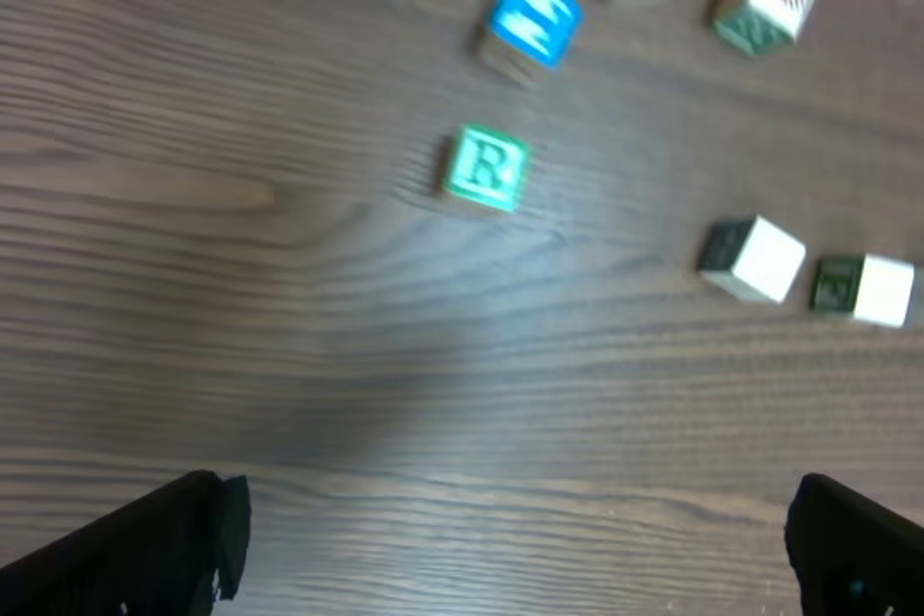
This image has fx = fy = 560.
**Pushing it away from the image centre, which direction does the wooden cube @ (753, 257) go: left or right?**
right

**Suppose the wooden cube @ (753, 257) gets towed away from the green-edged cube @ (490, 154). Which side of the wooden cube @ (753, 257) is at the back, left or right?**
left

